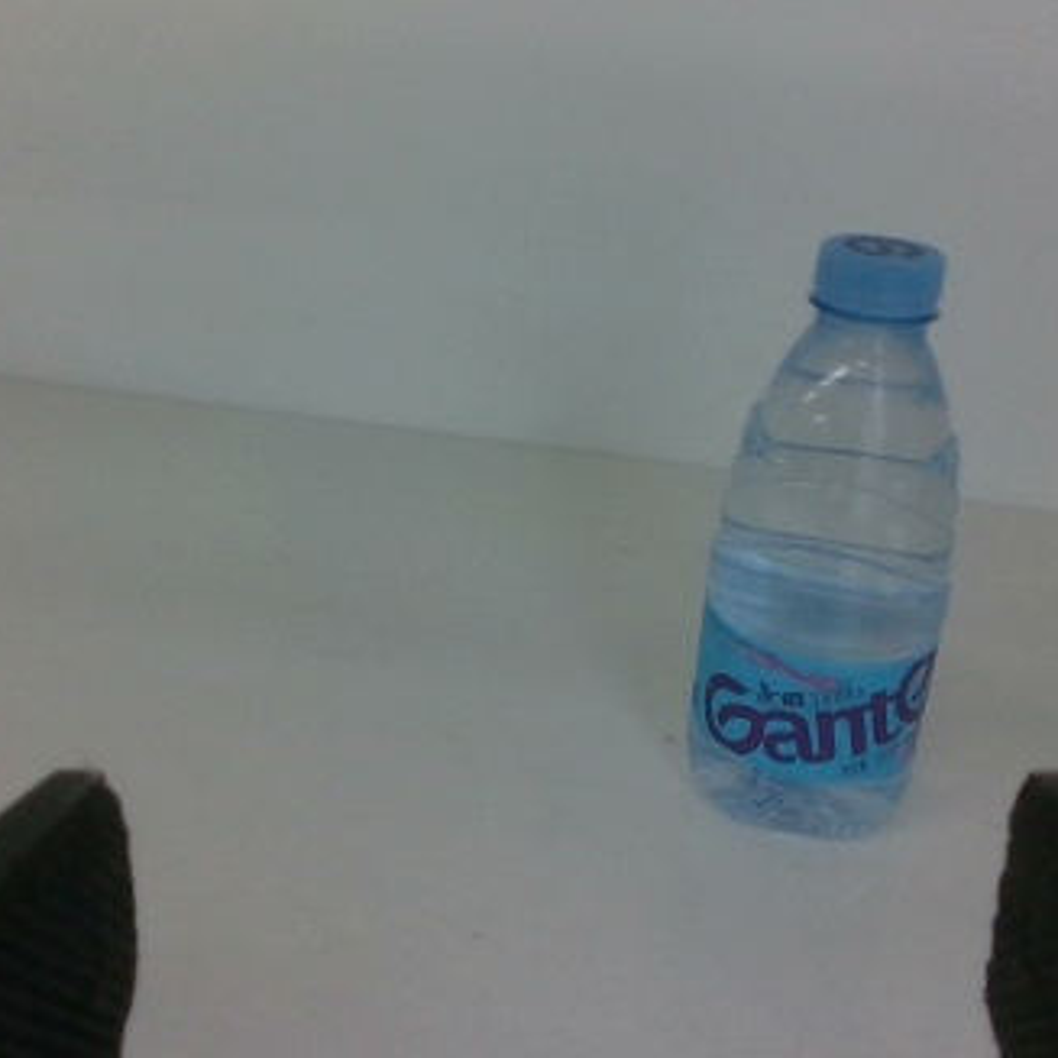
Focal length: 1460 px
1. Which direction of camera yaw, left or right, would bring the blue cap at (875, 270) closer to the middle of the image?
right
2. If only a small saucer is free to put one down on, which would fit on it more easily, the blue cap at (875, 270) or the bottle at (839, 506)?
the blue cap
